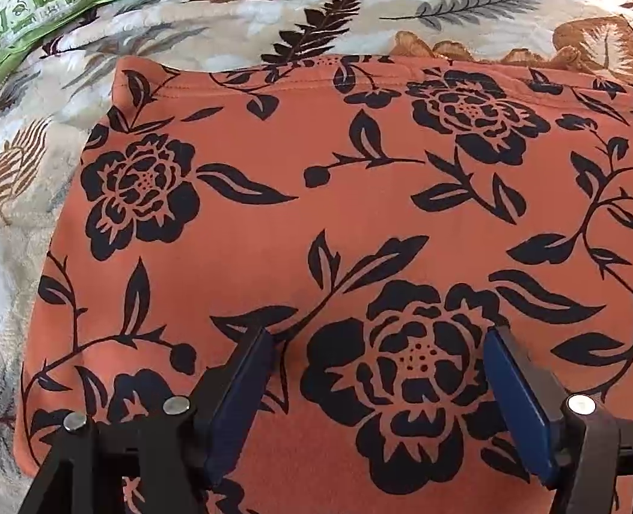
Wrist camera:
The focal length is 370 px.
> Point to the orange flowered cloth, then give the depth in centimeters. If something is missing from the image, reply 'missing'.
(377, 208), 14.2 cm
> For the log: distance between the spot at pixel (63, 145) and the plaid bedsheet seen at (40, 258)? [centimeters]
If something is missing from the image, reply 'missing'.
missing
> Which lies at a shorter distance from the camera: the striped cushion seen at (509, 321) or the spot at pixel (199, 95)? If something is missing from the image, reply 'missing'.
missing
